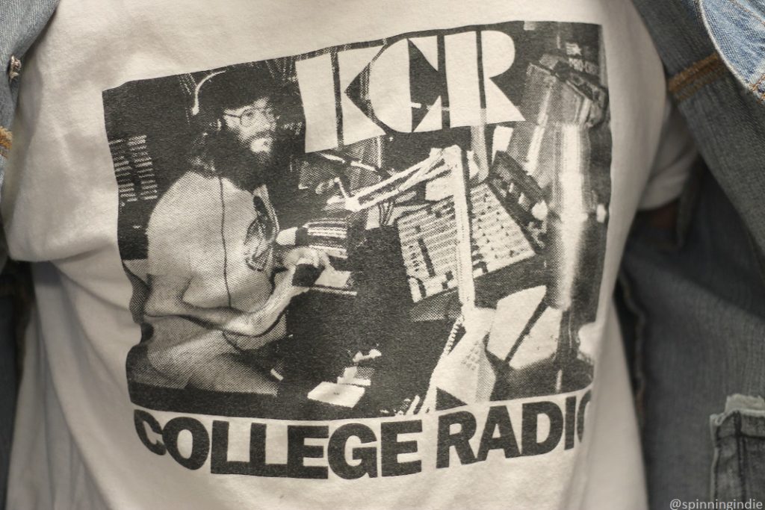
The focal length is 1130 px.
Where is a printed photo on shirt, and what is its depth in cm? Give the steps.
Position in the image: (367, 224)
Opposite edges: (126, 274), (608, 174)
Apparent size = √((608 − 126)² + (274 − 174)²) = 492 px
Actual size ≈ 28.0 cm
Depth = focal length × actual size ÷ apparent size = 1130 × 28.0 ÷ 492 = 64.3 cm
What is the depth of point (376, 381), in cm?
64.1
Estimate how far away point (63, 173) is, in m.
0.639
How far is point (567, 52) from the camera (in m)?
0.659
